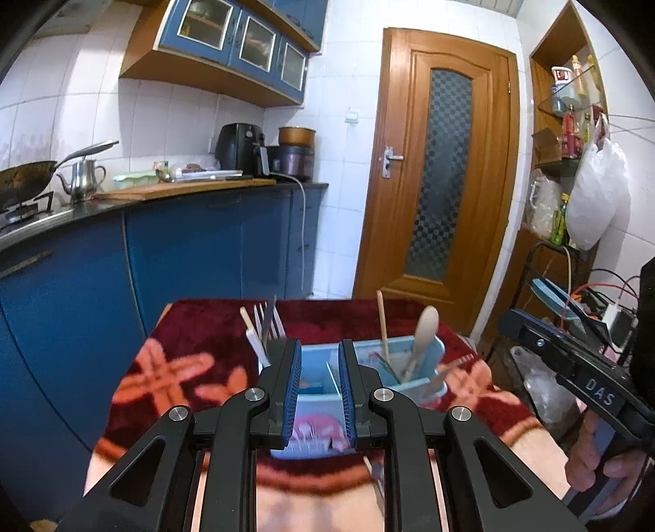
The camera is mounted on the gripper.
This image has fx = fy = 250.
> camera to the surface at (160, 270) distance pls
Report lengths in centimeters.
The camera is 60.5 cm from the surface at (160, 270).
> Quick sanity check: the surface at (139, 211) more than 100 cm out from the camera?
no
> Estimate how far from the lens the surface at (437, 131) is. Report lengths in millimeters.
I'd say 1112 mm.
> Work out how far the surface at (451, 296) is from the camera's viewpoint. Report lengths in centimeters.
142.5 cm, roughly.
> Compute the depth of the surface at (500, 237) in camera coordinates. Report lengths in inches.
I'd estimate 47.2 in.
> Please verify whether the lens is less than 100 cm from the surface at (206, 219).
yes
